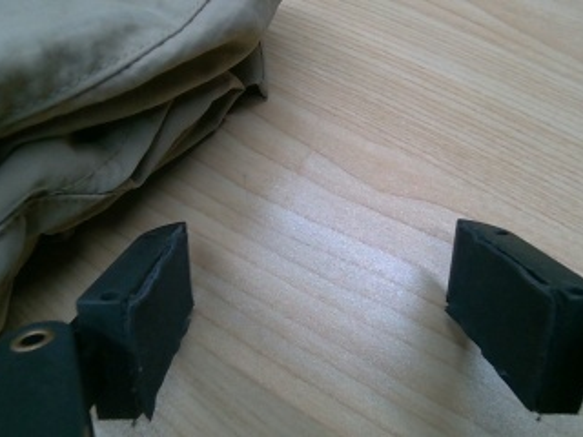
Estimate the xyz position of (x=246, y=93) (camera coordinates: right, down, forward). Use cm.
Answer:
(-1.6, -4.6, 14.4)

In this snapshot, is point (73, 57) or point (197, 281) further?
point (197, 281)

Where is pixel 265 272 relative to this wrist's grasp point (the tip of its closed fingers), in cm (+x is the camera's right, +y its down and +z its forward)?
(-1.5, 0.8, -0.3)

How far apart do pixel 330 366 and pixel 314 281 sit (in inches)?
0.89

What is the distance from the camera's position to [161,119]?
0.278 ft

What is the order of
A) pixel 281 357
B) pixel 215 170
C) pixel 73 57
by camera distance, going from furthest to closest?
pixel 215 170 > pixel 281 357 > pixel 73 57

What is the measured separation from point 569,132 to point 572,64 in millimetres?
37

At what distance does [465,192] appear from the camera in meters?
0.124

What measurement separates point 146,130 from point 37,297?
6.0 cm

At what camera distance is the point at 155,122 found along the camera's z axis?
83mm

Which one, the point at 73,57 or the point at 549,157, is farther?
the point at 549,157

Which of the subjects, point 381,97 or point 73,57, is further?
point 381,97

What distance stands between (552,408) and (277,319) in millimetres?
60

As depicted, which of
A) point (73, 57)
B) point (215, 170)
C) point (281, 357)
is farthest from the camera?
point (215, 170)

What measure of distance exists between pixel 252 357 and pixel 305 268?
0.027 m

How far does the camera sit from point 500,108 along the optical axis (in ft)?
0.465

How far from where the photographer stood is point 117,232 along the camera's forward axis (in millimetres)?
115

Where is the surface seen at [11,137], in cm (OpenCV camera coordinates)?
(-5.3, -1.6, 7.5)

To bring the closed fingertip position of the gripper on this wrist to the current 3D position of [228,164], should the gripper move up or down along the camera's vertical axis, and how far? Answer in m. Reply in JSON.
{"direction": "up", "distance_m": 0.024}

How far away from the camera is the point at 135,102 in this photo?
0.076 meters

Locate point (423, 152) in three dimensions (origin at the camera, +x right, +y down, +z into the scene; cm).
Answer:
(4.4, -2.2, 13.1)

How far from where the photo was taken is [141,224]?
11.7 cm

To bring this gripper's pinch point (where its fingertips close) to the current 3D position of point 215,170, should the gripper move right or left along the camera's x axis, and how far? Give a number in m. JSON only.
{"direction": "left", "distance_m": 0.032}

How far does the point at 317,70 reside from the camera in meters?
0.151

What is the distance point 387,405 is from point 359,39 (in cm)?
13.5

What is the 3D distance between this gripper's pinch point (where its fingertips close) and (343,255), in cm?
0.8

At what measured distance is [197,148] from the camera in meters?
0.131
